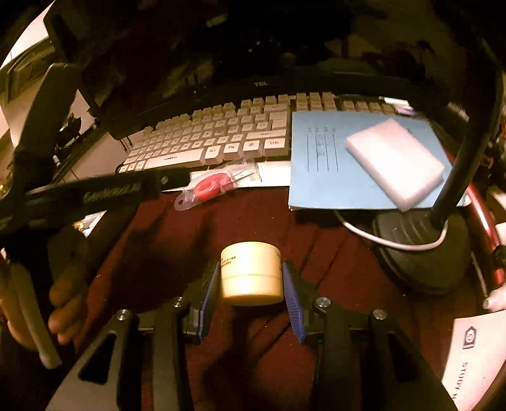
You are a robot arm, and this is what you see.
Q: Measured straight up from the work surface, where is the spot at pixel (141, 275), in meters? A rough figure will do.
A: 0.00 m
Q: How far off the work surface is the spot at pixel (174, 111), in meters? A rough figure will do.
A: 0.06 m
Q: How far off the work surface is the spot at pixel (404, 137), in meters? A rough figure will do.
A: 0.05 m
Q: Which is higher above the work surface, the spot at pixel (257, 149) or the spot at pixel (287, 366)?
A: The spot at pixel (257, 149)
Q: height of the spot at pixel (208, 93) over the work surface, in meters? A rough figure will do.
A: 0.08 m
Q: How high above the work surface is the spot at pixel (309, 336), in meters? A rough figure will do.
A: 0.05 m
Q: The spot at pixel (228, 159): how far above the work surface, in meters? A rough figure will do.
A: 0.02 m
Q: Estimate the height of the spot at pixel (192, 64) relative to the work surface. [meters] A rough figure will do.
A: 0.13 m
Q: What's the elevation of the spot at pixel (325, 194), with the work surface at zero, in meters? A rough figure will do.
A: 0.02 m
